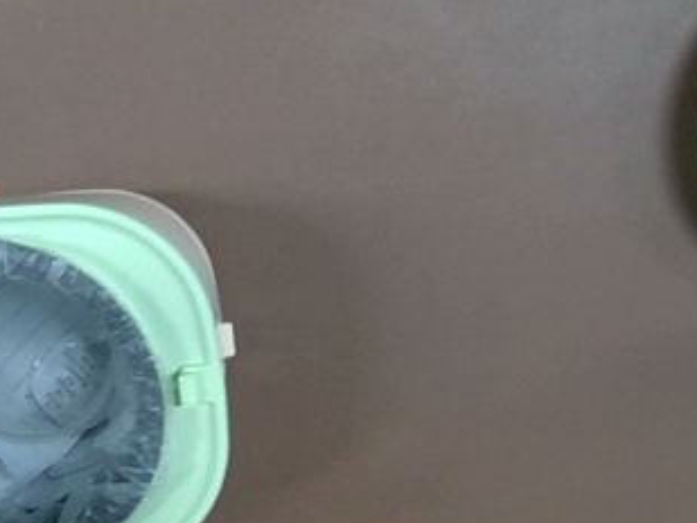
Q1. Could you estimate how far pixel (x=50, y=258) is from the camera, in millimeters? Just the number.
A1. 325

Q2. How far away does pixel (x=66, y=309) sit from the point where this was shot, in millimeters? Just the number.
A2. 330

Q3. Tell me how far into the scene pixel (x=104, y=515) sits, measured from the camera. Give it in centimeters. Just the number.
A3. 34.3

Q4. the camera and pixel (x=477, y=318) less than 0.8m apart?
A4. Yes

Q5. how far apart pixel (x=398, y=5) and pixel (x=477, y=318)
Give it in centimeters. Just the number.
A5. 18.9

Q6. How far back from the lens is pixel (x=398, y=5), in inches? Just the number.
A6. 19.8

